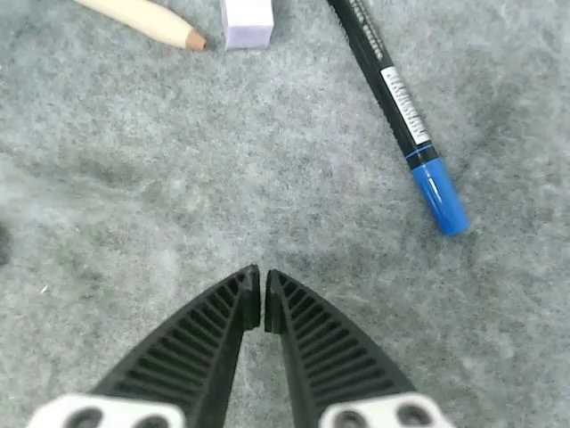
Query: How far into the scene is pixel (5,183), counting from the camera?
Result: 144 millimeters or so.
Query: dist pixel (452,147) to pixel (42,268)?
Result: Roughly 156 millimeters in a straight line.
Query: I want to know how far pixel (252,378) is from the camera.
Result: 144 millimeters from the camera.
Query: Estimate, in the real 3D scene, the distance from pixel (5,183) to pixel (160,296).
Result: Around 69 millimeters.
